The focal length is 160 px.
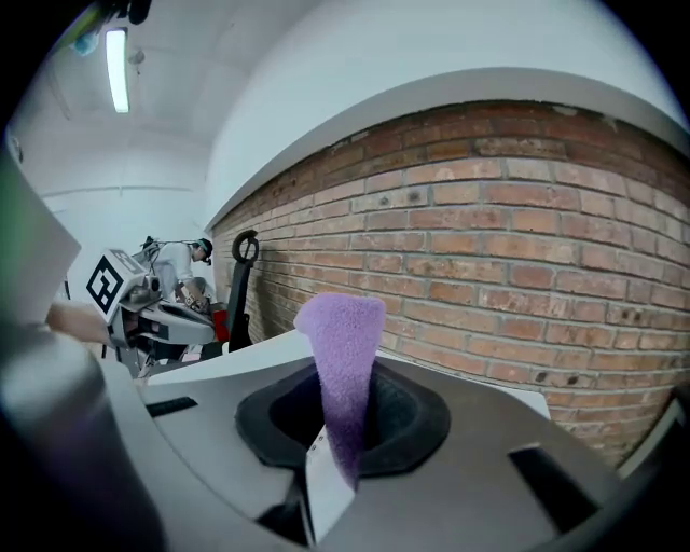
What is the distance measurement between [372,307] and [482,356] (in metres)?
0.433

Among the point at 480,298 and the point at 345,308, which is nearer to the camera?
the point at 345,308

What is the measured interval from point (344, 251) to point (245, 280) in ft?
1.386

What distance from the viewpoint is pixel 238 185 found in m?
0.802

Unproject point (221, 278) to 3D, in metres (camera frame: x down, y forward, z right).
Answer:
(0.048, 1.859, -1.664)

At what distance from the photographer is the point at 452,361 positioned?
35.7 cm

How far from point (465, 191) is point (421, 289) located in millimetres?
264

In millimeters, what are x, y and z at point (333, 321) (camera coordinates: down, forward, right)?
(24, 80, -7)

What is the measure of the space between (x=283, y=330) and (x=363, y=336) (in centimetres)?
92.2

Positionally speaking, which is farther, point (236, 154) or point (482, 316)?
point (236, 154)

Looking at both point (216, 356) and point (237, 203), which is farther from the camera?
point (237, 203)

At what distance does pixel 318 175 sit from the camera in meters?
0.581

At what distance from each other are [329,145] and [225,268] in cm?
179.6

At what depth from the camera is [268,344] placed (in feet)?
1.615

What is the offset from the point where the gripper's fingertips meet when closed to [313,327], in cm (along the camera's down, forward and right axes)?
(-2.6, -2.4, -1.1)

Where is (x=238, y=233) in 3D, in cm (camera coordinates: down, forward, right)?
(-36.0, 123.6, -93.1)

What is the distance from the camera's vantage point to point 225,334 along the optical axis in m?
1.316

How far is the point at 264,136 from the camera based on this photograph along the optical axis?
0.582 m

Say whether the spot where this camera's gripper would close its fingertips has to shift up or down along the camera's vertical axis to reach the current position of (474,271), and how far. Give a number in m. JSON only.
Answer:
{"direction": "up", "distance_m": 0.062}

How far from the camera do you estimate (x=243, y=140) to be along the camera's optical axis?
0.779 m

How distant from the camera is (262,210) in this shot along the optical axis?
907 mm

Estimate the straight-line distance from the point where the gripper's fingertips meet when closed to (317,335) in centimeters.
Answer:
3.5

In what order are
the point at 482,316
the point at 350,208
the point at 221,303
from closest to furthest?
the point at 482,316 → the point at 350,208 → the point at 221,303

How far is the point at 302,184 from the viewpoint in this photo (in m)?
0.648

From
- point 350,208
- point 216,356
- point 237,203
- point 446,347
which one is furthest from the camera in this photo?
point 237,203

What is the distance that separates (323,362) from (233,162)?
4.738 ft

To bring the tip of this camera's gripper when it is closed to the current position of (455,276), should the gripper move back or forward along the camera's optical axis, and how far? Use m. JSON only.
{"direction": "forward", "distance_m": 0.238}
